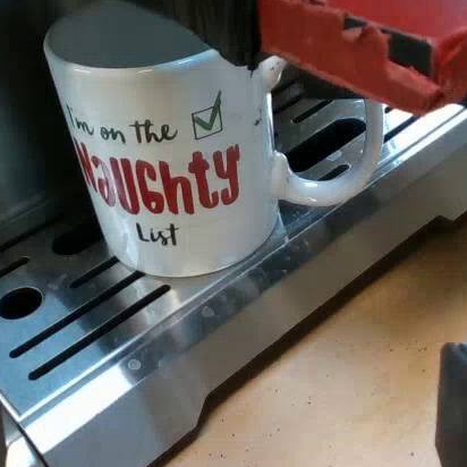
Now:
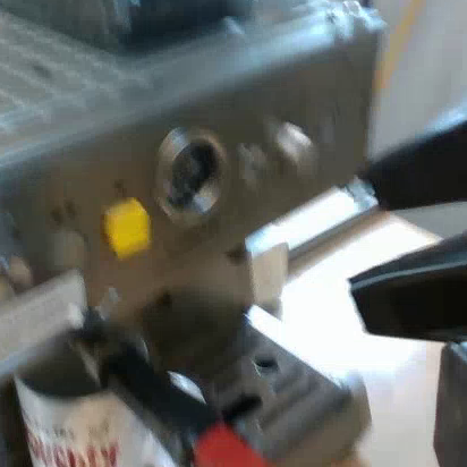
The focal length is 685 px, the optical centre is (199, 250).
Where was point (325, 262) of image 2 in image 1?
hidden
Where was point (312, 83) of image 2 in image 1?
out of view
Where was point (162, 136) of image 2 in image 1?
out of view
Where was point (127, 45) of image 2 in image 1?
out of view
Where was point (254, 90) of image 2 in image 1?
out of view
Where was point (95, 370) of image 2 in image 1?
out of view
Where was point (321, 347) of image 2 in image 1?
hidden
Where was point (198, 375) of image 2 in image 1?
hidden
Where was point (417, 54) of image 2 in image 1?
out of view
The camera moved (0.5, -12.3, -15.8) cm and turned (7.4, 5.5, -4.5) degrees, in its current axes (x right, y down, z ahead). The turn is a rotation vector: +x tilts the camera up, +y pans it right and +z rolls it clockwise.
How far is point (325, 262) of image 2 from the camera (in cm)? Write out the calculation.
Match in image 1: hidden, so can't triangulate
Depth by eye ~ 77.1 cm
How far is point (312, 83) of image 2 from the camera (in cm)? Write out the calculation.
Match in image 1: out of view, so can't triangulate
Depth by eye ~ 37.5 cm
